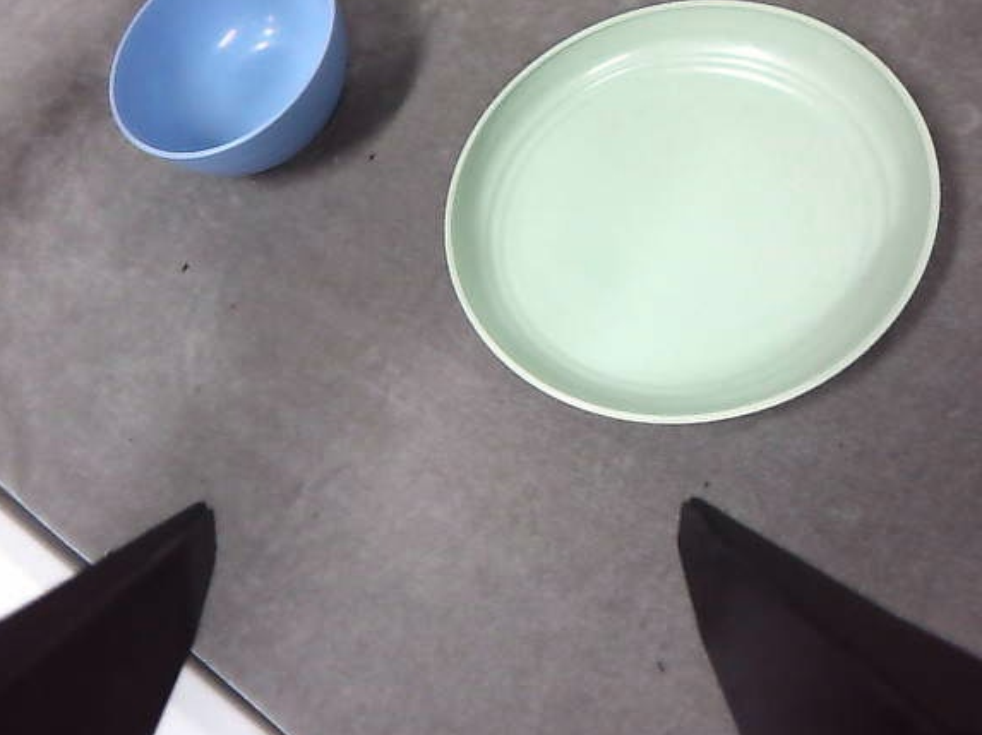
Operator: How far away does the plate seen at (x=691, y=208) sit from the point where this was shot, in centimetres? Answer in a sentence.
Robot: The plate seen at (x=691, y=208) lies at roughly 34.8 cm from the camera.
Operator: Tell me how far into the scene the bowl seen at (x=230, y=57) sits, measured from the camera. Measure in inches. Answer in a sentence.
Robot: Measured from the camera, the bowl seen at (x=230, y=57) is 18.2 in away.
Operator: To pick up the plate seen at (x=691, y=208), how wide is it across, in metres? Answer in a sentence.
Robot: From the image, the width of the plate seen at (x=691, y=208) is estimated at 0.198 m.
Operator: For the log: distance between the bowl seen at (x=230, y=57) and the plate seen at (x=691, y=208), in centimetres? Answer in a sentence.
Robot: The bowl seen at (x=230, y=57) and the plate seen at (x=691, y=208) are 28.6 cm apart.
